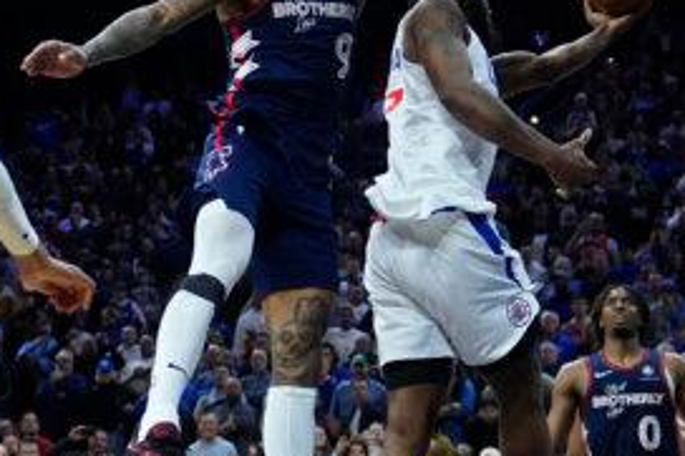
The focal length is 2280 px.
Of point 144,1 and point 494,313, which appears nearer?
point 494,313

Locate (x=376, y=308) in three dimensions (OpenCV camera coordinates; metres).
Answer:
(0.12, 0.27, 7.73)

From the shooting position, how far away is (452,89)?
24.5 feet

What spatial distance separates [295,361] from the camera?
729cm

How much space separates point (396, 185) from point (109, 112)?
23.5 meters

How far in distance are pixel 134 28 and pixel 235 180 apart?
22.4 inches

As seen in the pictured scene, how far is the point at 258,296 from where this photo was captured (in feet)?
24.3

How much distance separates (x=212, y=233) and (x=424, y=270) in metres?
0.90

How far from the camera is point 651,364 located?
11461 mm

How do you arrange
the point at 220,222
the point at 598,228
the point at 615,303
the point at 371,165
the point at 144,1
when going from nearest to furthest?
the point at 220,222 < the point at 615,303 < the point at 598,228 < the point at 371,165 < the point at 144,1

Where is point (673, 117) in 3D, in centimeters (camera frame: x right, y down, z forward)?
(356, -119, 2453)

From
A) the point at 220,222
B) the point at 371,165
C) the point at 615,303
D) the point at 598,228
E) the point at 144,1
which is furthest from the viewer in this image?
the point at 144,1

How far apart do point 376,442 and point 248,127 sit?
10.1 meters

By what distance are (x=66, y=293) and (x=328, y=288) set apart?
65.3 inches

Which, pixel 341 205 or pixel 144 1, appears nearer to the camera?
pixel 341 205

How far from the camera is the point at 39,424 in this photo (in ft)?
69.7

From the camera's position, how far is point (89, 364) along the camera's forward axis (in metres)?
22.6

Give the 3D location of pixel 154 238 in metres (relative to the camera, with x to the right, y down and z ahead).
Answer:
(-2.19, 0.12, 26.62)

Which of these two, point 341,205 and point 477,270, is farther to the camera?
point 341,205

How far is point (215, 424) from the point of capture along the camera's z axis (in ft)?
60.5

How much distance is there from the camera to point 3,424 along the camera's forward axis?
788 inches

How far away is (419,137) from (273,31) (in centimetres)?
75

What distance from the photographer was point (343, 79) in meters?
7.42
